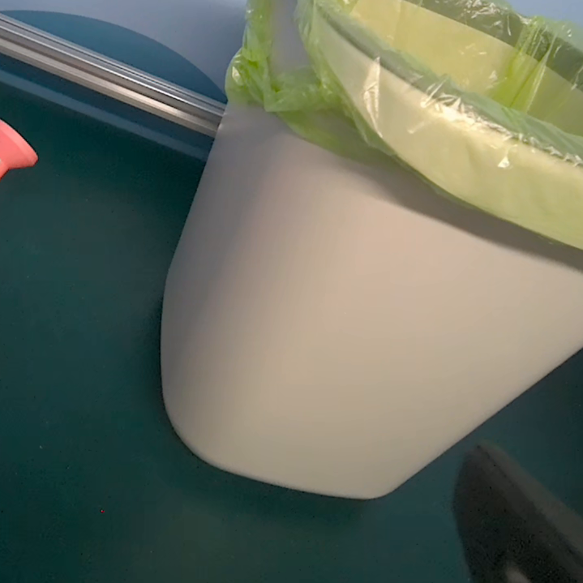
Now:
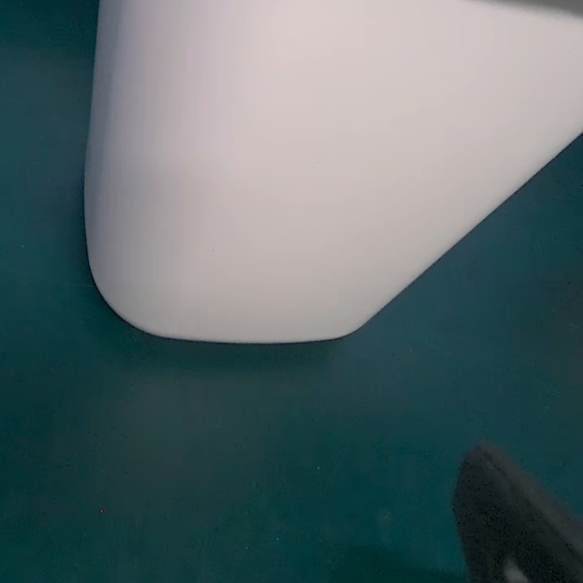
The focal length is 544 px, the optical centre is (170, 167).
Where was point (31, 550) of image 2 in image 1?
out of view
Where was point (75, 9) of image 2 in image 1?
[155, 167]
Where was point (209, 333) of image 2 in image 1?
[259, 475]
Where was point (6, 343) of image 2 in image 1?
[86, 452]
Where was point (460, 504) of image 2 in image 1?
on the gripper
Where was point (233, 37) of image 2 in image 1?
[334, 244]
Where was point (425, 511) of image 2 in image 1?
out of view
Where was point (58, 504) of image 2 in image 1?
out of view
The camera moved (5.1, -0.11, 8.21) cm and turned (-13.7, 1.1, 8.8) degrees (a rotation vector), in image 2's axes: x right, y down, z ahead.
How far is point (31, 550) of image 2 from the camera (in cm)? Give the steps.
Match in image 1: out of view, so can't triangulate
Depth by eye ≈ 25.4 cm
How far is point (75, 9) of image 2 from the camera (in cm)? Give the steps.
Match in image 1: (155, 167)
Lens distortion: small, but non-square pixels can throw off triangulation
Depth by eye ≈ 52.3 cm
